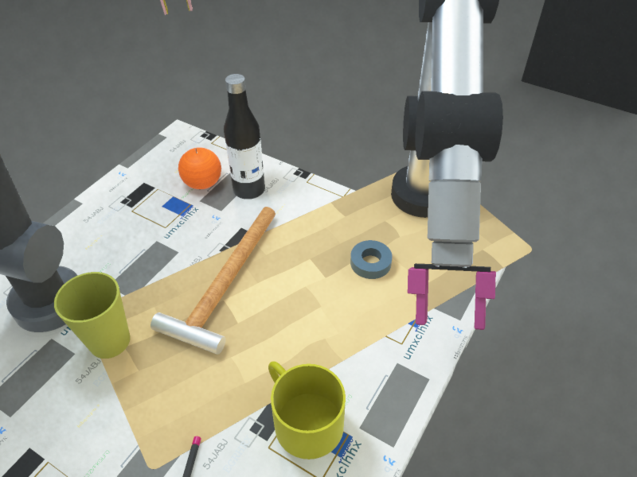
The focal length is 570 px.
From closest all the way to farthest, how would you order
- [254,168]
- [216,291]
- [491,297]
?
[491,297]
[216,291]
[254,168]

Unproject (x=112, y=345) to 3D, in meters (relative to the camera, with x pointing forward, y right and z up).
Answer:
(0.794, -0.288, -0.150)

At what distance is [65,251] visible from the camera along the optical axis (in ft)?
3.133

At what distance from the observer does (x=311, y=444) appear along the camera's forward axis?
68.4 centimetres

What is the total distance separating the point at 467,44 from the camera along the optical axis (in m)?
0.715

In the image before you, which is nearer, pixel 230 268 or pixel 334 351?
pixel 334 351

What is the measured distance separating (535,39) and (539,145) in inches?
18.35

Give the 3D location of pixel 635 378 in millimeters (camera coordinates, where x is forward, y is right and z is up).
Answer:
(1465, 816, -360)

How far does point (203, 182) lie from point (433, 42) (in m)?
0.476

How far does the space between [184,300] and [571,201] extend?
1.487 meters

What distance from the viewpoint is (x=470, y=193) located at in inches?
27.65

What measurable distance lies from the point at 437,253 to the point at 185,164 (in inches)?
19.90

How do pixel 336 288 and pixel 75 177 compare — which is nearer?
pixel 336 288

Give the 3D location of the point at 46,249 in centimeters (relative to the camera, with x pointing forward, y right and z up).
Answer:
(77.6, -37.1, -1.5)

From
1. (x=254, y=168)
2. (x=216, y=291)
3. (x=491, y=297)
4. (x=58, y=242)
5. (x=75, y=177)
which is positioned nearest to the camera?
(x=491, y=297)

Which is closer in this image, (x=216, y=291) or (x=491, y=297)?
(x=491, y=297)

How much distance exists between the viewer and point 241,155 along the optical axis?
0.962 meters

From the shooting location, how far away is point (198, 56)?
2.551 meters

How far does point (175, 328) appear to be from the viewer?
2.692ft

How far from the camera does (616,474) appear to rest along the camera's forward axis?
1.302 m

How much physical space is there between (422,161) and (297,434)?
1.614 feet

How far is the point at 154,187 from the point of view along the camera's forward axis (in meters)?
1.062

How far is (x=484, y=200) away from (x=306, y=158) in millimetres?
641
